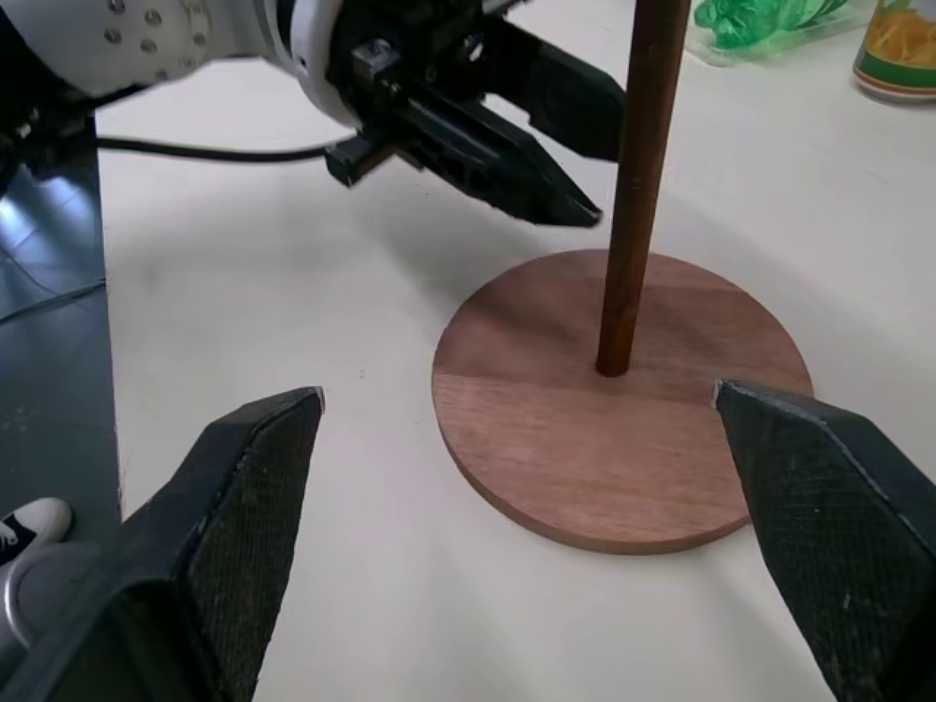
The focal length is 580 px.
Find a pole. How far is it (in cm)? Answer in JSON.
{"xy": [641, 177], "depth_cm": 15.2}
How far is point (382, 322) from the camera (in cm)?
26.1
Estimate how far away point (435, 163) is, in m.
0.20
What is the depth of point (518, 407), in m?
0.21
